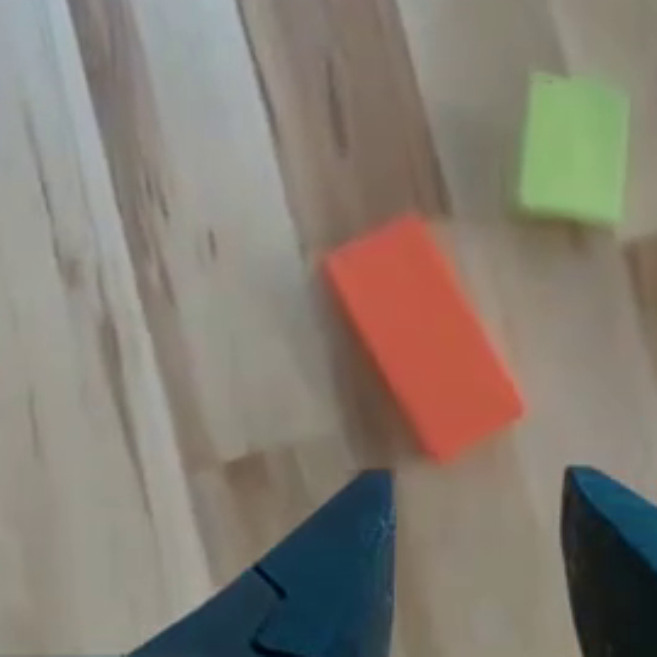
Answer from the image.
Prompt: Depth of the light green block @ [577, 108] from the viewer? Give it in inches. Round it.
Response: around 8 in

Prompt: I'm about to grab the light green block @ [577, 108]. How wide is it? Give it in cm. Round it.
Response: around 3 cm

